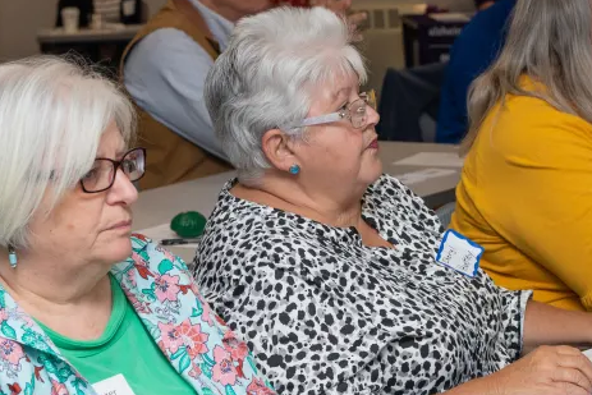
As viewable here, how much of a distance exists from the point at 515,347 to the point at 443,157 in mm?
1890

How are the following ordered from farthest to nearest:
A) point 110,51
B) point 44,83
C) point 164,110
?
point 110,51 → point 164,110 → point 44,83

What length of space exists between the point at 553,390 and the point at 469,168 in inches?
32.7

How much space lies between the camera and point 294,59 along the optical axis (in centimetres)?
227

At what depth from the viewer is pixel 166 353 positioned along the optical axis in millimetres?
1935

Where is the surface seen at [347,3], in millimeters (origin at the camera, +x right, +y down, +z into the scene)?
(156, -589, 4518)

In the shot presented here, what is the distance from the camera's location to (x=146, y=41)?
4.62 metres

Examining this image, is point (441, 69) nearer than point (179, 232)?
No

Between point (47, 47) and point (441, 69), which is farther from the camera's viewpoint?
point (47, 47)

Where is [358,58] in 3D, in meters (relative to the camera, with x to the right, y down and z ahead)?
(0.10, -0.22, 2.33)

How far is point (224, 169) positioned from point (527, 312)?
82.0 inches

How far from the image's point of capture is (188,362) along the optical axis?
1940mm

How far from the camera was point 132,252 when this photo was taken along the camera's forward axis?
1.95 metres

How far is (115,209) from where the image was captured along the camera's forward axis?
1.84 m

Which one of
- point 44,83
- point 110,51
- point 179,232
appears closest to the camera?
point 44,83

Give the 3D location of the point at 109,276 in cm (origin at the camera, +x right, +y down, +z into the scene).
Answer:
(-25, 11, 198)

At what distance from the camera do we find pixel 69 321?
6.13 feet

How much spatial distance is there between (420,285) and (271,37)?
45 centimetres

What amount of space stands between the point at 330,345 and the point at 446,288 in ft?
1.26

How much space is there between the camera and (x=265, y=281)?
82.7 inches

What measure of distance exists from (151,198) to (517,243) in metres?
1.37

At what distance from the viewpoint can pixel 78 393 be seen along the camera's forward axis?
178 cm

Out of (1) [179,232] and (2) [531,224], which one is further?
(1) [179,232]
